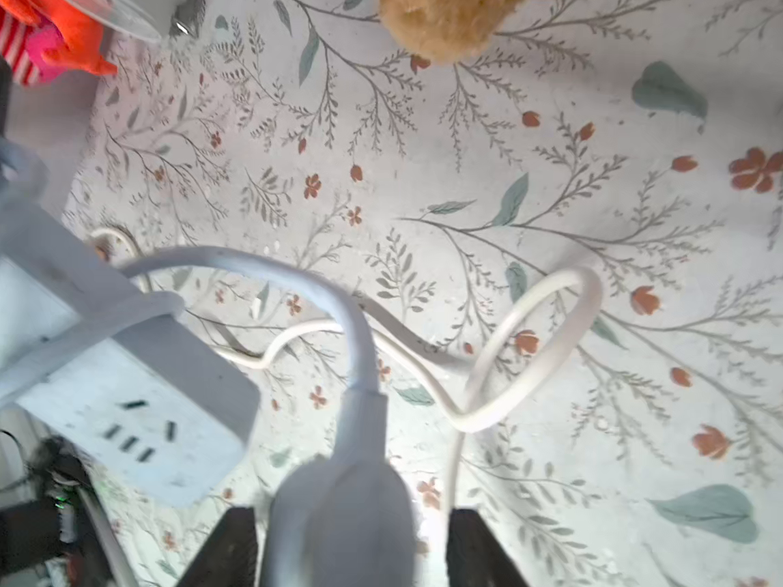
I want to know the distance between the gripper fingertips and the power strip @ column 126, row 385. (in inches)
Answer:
approximately 3.2 in
